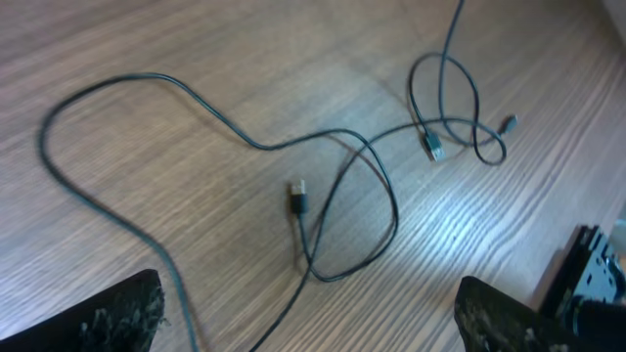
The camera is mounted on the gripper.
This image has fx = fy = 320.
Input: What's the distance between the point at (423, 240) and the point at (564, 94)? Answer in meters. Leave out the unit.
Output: 0.375
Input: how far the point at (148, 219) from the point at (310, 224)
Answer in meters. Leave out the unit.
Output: 0.128
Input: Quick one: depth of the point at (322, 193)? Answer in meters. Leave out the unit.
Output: 0.288
